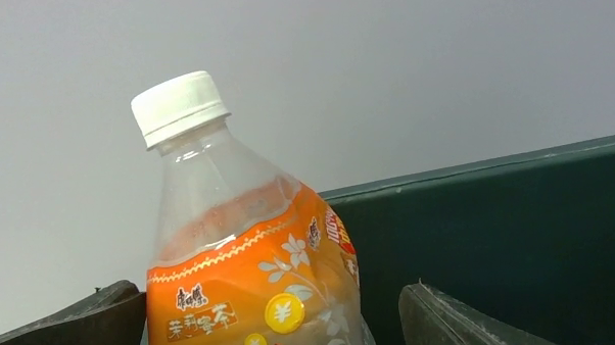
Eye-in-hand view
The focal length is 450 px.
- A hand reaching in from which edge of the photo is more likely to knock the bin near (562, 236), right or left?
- right
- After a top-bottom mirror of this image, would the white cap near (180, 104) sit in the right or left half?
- left
